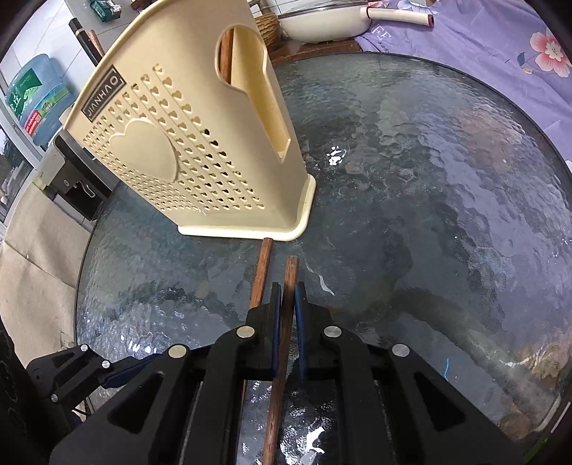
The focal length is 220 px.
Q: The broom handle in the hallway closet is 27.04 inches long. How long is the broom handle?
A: 27.04 inches
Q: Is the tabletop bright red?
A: No, it is a dark, glossy grey.
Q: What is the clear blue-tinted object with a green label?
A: It is a large plastic bottle.
Q: Between the cream utensil holder @ (200, 149) and pixel (214, 296), how far is it?
A: Looks like 11 centimeters.
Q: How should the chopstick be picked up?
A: Grip it gently across its thin width so that it doesn't roll or slip.
Q: What is the depth value of pixel (236, 236)?
A: Approximately 17 centimeters.
Q: depth from camera for the cream utensil holder @ (200, 149)
A: The depth is 9 centimeters.
